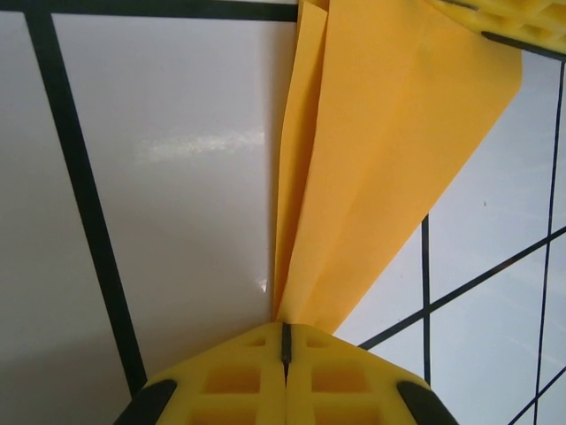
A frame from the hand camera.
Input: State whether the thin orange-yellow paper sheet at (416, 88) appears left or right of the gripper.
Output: Right
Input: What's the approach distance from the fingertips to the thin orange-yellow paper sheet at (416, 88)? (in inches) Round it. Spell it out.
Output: Two inches
